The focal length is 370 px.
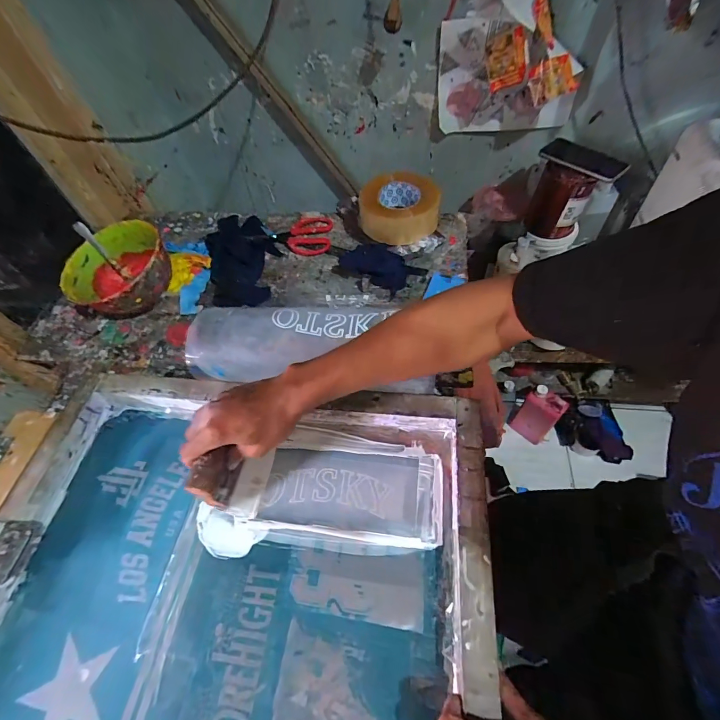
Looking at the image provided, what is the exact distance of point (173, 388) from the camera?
507mm

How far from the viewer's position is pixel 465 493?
394 millimetres

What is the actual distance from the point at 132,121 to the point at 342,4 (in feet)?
1.880

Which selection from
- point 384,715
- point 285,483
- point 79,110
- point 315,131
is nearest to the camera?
point 384,715

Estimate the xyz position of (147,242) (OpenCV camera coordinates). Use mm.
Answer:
(-388, -215, 665)

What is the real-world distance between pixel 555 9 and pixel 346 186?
0.557 m

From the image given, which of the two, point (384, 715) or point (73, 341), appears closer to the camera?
point (384, 715)

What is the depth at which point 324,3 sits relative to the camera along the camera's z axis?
2.269ft

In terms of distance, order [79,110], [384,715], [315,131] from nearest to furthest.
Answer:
1. [384,715]
2. [79,110]
3. [315,131]

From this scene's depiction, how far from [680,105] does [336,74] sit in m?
0.741

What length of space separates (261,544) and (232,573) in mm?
41

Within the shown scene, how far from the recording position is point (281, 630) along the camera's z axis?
0.380m

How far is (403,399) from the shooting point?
46.5cm

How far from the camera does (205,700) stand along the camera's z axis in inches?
14.05

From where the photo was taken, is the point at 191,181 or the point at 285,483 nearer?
the point at 285,483

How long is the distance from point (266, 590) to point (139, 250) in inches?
23.99

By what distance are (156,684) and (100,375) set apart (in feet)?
1.245

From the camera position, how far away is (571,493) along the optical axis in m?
0.494

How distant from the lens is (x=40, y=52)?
61.9 centimetres

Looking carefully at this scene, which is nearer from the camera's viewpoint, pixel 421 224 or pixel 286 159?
pixel 421 224

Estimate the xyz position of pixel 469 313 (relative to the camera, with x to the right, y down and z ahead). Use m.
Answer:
(0.107, -0.046, 0.355)

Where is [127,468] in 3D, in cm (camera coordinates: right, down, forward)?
(-30.8, 14.2, 49.1)

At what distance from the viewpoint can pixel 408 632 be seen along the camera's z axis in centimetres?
36.8
